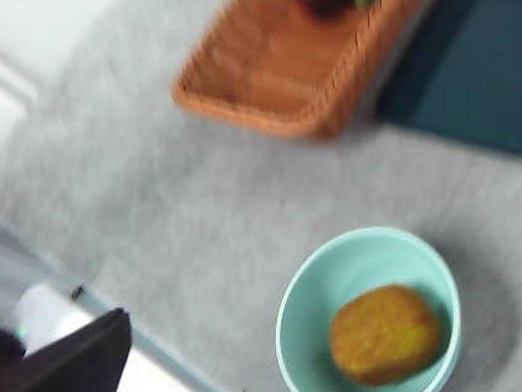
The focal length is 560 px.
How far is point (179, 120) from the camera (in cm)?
60.3
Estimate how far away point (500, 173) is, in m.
0.403
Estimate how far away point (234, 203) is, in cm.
50.7
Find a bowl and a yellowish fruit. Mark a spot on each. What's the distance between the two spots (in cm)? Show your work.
Bowl: at (303, 347), depth ≈ 36.6 cm
Yellowish fruit: at (385, 331), depth ≈ 33.8 cm
Difference in the image plane ≈ 5.4 cm
Depth difference = 36.6 - 33.8 = 2.8 cm
Distance = √(difference in the image plane² + depth difference²) = √(5.4² + 2.8²) = 6.1 cm
